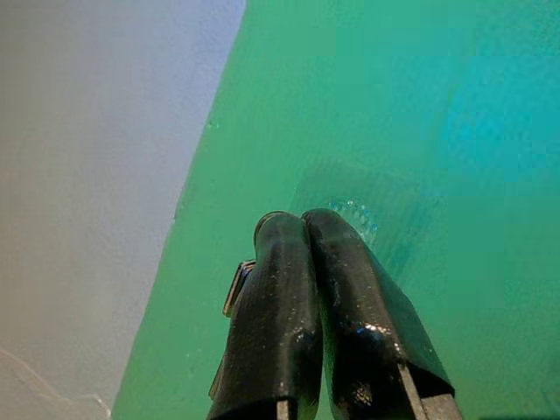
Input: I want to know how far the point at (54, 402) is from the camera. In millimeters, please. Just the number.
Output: 277
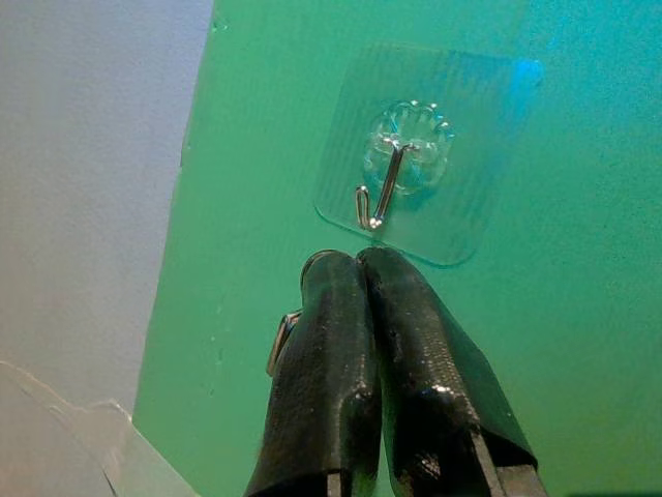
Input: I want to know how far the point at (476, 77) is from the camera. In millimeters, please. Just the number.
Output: 113
